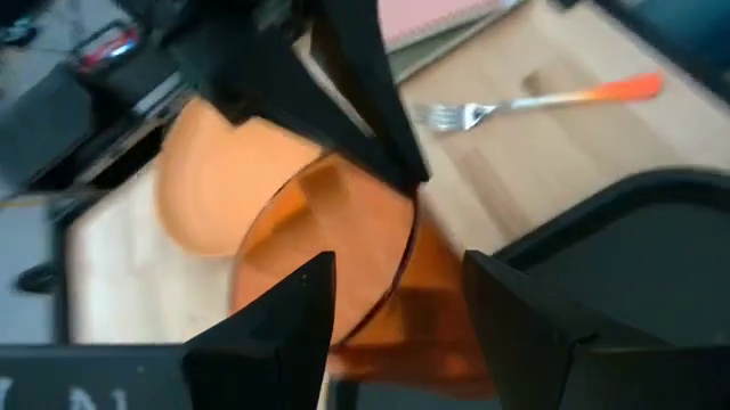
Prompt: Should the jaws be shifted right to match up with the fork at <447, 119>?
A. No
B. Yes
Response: B

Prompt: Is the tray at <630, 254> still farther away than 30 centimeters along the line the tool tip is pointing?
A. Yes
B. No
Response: B

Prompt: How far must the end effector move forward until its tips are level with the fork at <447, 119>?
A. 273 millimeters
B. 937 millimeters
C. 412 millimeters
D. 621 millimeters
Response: A

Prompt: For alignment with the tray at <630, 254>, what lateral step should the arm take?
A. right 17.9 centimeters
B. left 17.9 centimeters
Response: A

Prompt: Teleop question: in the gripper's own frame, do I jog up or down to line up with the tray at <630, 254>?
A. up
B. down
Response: B

